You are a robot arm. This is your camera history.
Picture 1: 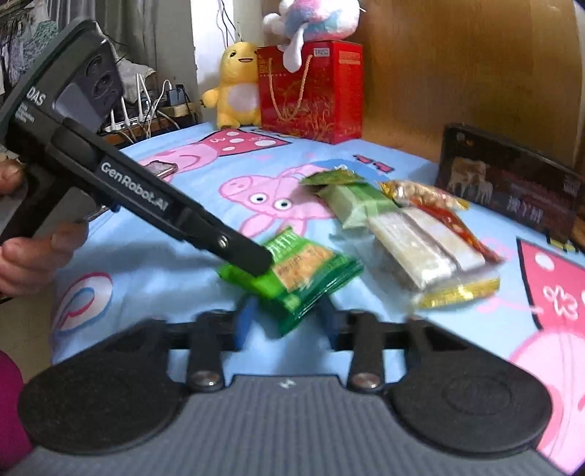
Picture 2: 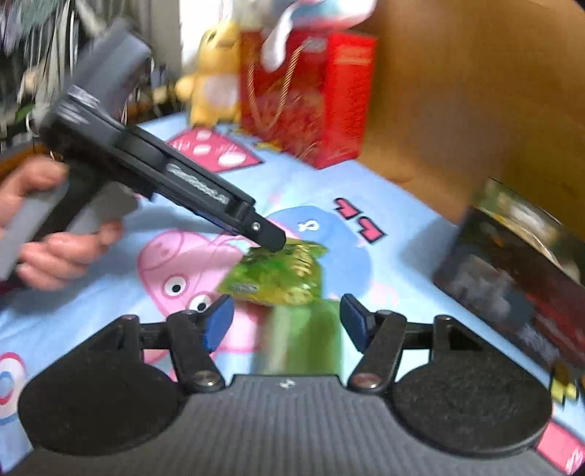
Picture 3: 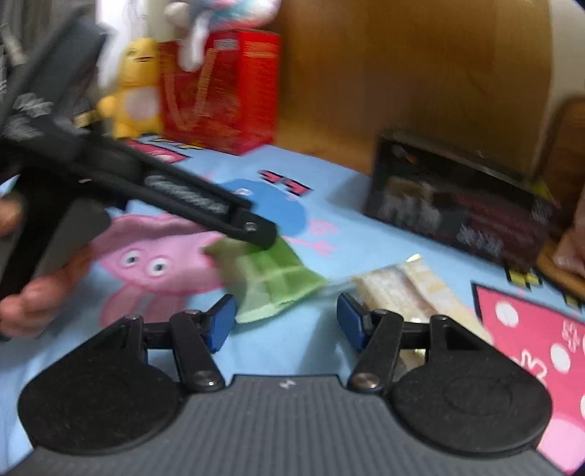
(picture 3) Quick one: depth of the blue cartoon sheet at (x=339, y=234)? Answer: Estimated at 9.4 inches.
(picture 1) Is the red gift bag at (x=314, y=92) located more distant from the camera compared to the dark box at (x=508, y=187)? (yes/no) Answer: yes
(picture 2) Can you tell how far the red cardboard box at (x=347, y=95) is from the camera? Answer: Maybe 13.3 inches.
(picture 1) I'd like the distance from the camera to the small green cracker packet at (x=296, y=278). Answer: It's 5.7 inches away.
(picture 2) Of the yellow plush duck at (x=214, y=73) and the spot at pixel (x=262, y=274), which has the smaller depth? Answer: The spot at pixel (x=262, y=274) is in front.
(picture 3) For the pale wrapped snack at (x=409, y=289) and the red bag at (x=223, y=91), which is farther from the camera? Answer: The red bag is the more distant one.
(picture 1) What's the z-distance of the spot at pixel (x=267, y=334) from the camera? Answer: About 5.9 inches from the camera.
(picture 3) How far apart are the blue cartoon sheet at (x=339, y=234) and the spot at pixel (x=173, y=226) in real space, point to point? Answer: They're about 5.9 inches apart.
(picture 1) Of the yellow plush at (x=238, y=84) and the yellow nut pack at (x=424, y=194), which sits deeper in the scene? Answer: It would be the yellow plush.
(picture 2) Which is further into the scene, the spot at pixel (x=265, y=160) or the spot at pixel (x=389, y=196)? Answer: Looks like the spot at pixel (x=265, y=160).
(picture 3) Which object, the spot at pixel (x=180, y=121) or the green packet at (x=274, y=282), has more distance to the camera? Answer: It would be the spot at pixel (x=180, y=121).
